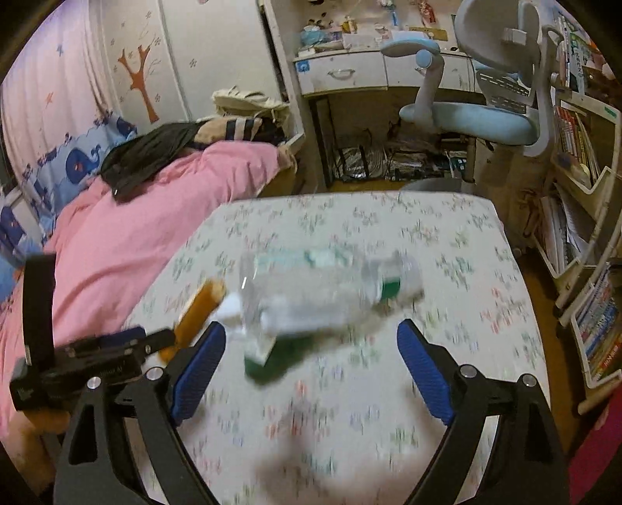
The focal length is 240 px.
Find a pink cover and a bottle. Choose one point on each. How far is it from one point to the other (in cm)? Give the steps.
Pink cover: pixel (113, 249), depth ≈ 32.6 cm
Bottle: pixel (292, 293), depth ≈ 17.3 cm
Difference across the image ≈ 34.8 cm
Depth difference = 32.6 − 17.3 = 15.3 cm
Straight-line distance = √(difference across the image² + depth difference²) = √(34.8² + 15.3²) = 38.0 cm
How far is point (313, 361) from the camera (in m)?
0.195
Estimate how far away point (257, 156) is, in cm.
61.8
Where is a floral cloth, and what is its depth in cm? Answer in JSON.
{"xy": [346, 430], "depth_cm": 14.3}
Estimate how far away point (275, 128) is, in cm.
88.1
